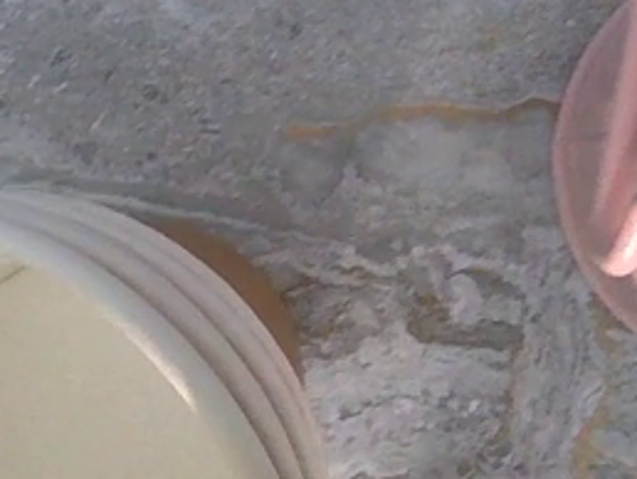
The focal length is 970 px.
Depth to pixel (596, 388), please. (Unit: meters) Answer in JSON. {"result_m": 0.213}
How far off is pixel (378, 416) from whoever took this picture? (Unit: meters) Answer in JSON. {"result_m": 0.216}
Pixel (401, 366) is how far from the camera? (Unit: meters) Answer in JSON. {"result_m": 0.215}
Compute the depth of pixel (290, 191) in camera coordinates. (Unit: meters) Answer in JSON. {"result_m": 0.213}
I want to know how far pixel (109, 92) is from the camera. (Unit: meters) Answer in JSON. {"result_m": 0.214}
